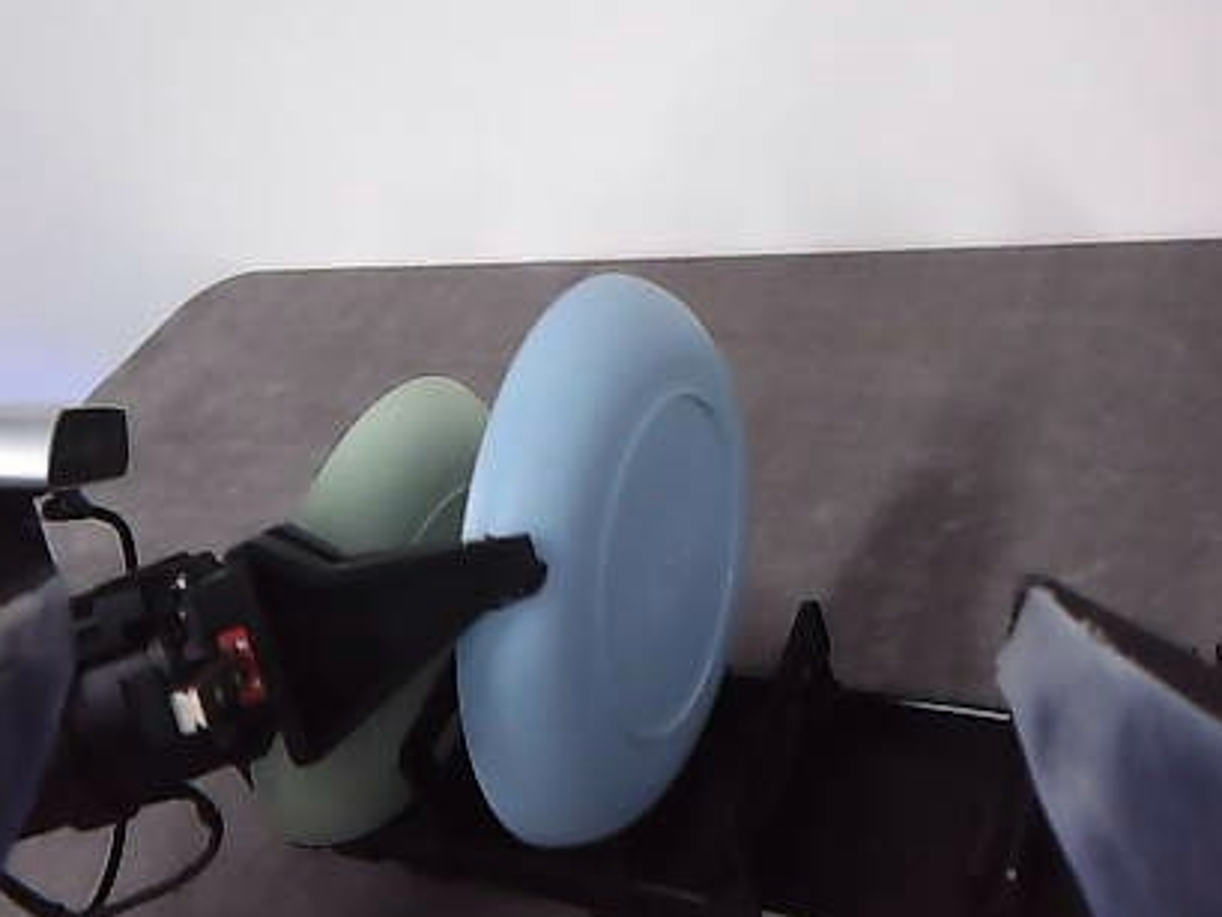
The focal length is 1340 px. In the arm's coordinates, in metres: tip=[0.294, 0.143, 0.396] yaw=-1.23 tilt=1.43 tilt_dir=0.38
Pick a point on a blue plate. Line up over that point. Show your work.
Blue plate: at (611, 557)
Going straight down, the gripper lands: below the picture
Error right in the picture ≈ -0.030 m
Error up in the picture ≈ 0.233 m
Picture right, in the arm's axes = (cos(yaw), sin(yaw)) = (cos(-1.23), sin(-1.23)) = (0.334, -0.942)
Picture up, in the arm's axes = (-sin(yaw), cos(yaw)) = (0.942, 0.334)
Move = error right * picture right + error up * picture up = -0.030 * (0.334, -0.942) + 0.233 * (0.942, 0.334) = (0.209, 0.106) m
Target = tip + move = (0.294, 0.143) + (0.209, 0.106) = (0.503, 0.249) m
Distance to move = sqrt(0.209^2 + 0.106^2) = 0.234 m
Lined up before the move (within 0.02 m)? 0.234 >= 0.02, so no
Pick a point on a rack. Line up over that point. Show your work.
Rack: at (882, 843)
Going straight down, the gripper lands: below the picture
Error right in the picture ≈ 0.033 m
Error up in the picture ≈ 0.251 m
Picture right, in the arm's axes = (cos(yaw), sin(yaw)) = (cos(-1.23), sin(-1.23)) = (0.334, -0.942)
Picture up, in the arm's axes = (-sin(yaw), cos(yaw)) = (0.942, 0.334)
Move = error right * picture right + error up * picture up = 0.033 * (0.334, -0.942) + 0.251 * (0.942, 0.334) = (0.247, 0.053) m
Target = tip + move = (0.294, 0.143) + (0.247, 0.053) = (0.541, 0.196) m
Distance to move = sqrt(0.247^2 + 0.053^2) = 0.253 m
Lined up before the move (within 0.02 m)? 0.253 >= 0.02, so no
